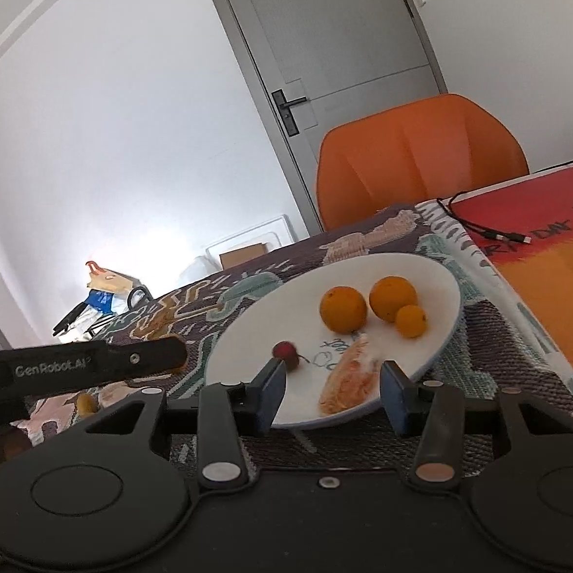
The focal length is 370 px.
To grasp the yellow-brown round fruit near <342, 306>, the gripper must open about 4 centimeters.
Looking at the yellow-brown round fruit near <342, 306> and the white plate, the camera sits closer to the yellow-brown round fruit.
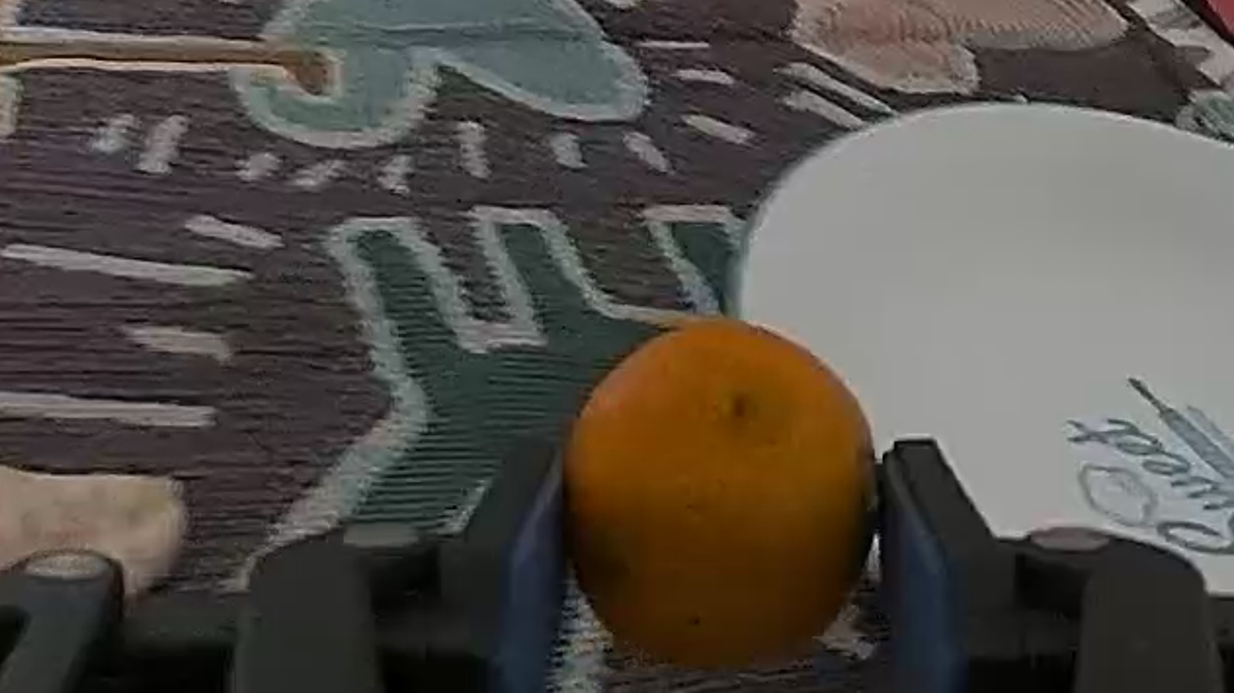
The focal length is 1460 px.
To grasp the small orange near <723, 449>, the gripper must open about 3 centimeters.
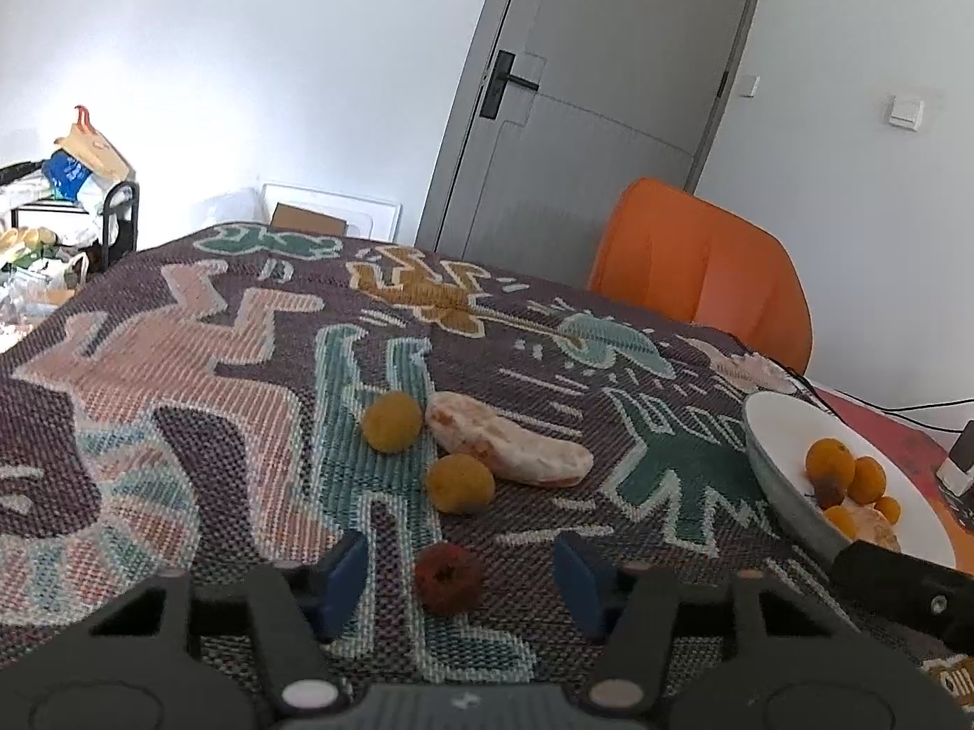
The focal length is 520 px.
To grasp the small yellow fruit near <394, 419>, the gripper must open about 3 centimeters.
